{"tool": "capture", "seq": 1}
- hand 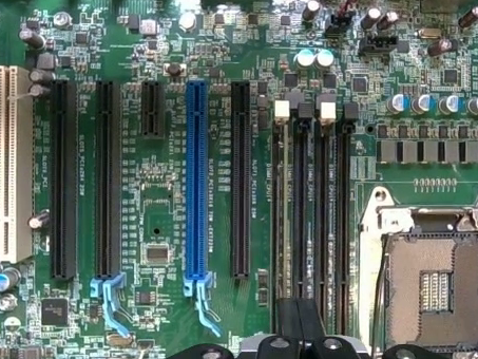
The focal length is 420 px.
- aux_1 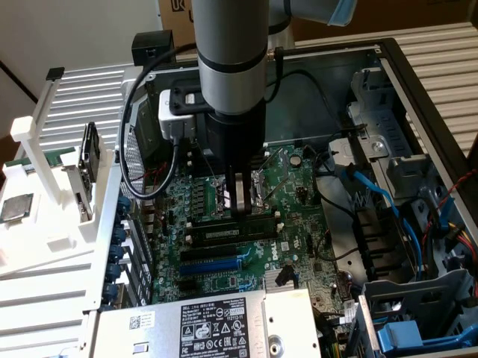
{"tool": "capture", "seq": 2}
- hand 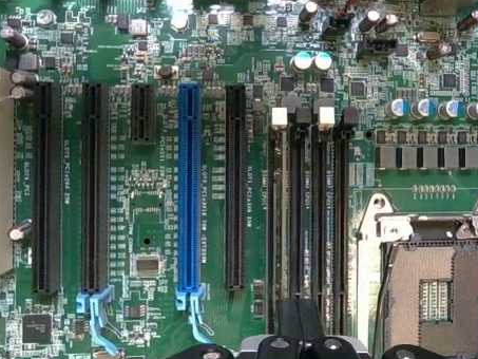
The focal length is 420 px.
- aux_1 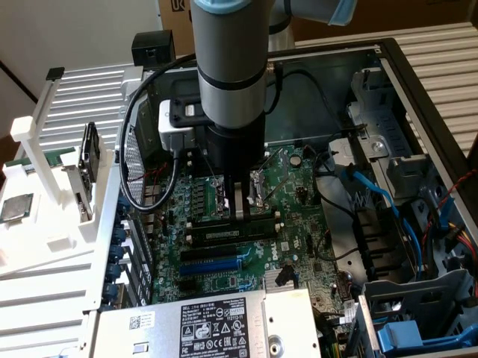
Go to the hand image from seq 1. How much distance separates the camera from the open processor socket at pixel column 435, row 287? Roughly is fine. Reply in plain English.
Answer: As far as I can tell, the open processor socket at pixel column 435, row 287 is 201 mm from the camera.
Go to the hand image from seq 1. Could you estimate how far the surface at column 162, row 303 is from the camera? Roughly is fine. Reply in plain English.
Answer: The estimated depth of the surface at column 162, row 303 from the camera is 204 mm.
